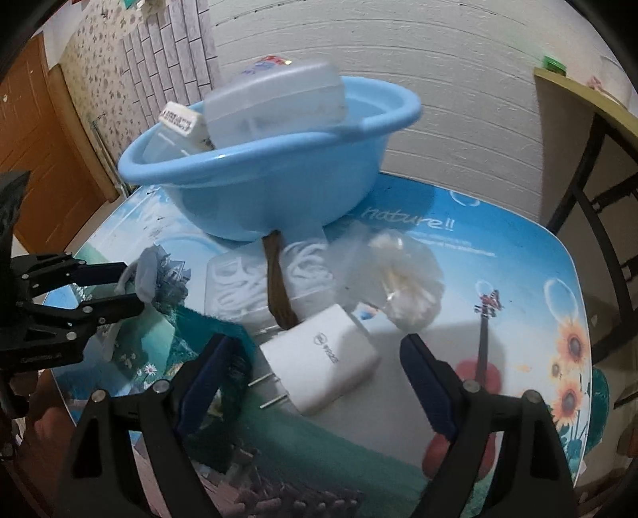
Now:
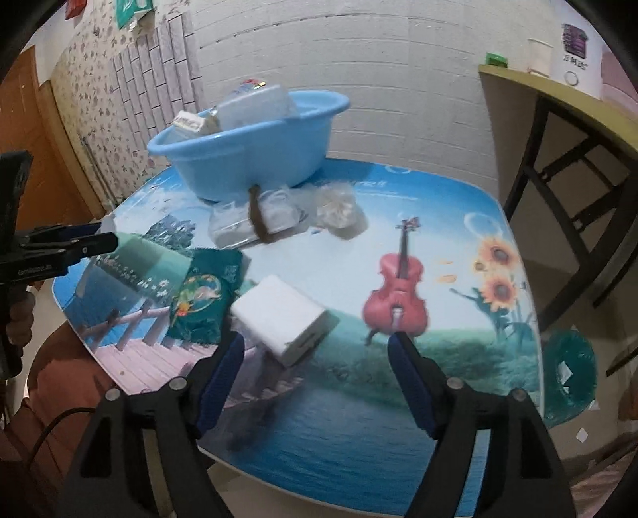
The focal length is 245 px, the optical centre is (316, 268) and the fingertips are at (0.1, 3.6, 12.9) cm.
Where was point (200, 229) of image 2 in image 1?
[197, 281]
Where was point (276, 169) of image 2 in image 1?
[313, 205]
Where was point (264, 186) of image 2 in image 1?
[289, 234]
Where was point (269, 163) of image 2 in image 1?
[303, 196]
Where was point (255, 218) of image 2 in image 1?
[278, 300]
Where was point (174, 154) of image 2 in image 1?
[156, 180]
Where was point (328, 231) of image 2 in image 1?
[386, 316]
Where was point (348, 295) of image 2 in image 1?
[408, 429]
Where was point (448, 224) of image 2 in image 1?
[529, 299]
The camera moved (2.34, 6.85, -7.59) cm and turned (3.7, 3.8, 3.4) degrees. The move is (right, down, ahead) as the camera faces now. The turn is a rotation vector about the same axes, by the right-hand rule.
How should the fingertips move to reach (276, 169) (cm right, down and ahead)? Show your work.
In image 1: (313, 205)
Lens distortion: too large to triangulate
Estimated depth: about 22.6 cm
Right of the camera: about -4.0 cm
Down from the camera: about -9.8 cm
From the fingertips = (right, down, depth) - fingertips = (-4.0, -9.8, 22.6) - (0.1, 3.6, 12.9) = (-4.1, -13.4, 9.7) cm
Between the fingers? no
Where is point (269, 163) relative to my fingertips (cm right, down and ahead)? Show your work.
In image 1: (303, 196)
Lens distortion: too large to triangulate
Estimated depth: about 21.6 cm
Right of the camera: about -4.5 cm
Down from the camera: about -10.1 cm
From the fingertips = (right, down, depth) - fingertips = (-4.5, -10.1, 21.6) - (0.1, 3.6, 12.9) = (-4.6, -13.7, 8.7) cm
Between the fingers? no
